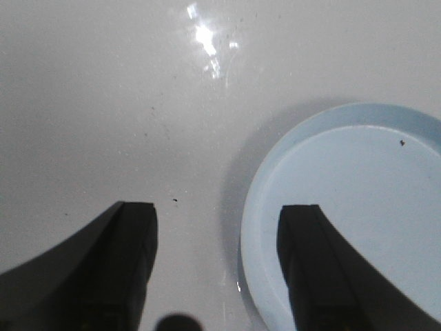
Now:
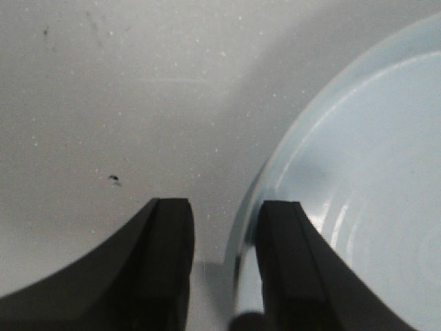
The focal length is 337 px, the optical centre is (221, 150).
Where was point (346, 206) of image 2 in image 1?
hidden
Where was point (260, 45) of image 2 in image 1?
[240, 129]
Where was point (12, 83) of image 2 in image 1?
[122, 156]
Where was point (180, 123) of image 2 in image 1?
[203, 169]
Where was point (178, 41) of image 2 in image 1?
[200, 130]
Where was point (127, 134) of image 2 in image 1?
[177, 176]
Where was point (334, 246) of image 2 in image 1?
hidden
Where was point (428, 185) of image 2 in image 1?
[343, 195]
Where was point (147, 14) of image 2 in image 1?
[185, 120]
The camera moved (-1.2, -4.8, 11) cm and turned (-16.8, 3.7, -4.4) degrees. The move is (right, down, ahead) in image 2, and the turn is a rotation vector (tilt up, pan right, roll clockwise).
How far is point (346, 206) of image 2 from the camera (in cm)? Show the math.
Same point in image 1: hidden, so can't triangulate
Estimated depth ~ 13.4 cm
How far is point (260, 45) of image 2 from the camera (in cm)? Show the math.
Same point in image 1: (240, 129)
Lens distortion: small
Corrected for the turn = (240, 129) rotated by (16.8, -3.7, 4.4) degrees = (224, 26)
Disparity in x = 224 - 260 = -36 px
Pixels from centre = 224 - 221 = 3 px
Depth = (focal length * move right - pixels from centre * move ahead) / disparity = (337 * (-1.2) - 3 * 11) / (-36) = (-404.4 - 33) / (-36) = -437.4 / (-36) = 12.1 cm
